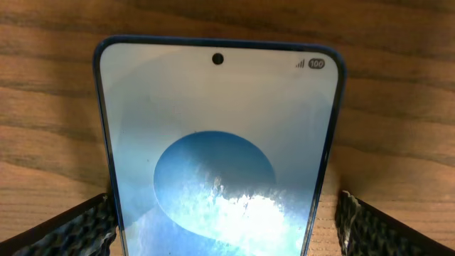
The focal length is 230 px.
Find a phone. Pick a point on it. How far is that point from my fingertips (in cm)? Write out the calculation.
Where the fingertips would meet: at (227, 209), depth: about 9.5 cm
Phone: at (220, 107), depth: about 7.4 cm
Forward = object depth - fingertip depth = 7.4 - 9.5 = -2.1 cm
Right of the fingertips: about -0.2 cm
Down from the fingertips: about -4.0 cm
Total distance = sqrt(forward^2 + right^2 + down^2) = sqrt((-2.1)^2 + (-0.2)^2 + (-4.0)^2) = 4.5 cm
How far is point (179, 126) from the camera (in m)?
0.08
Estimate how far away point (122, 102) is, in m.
0.07
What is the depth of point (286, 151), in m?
0.08
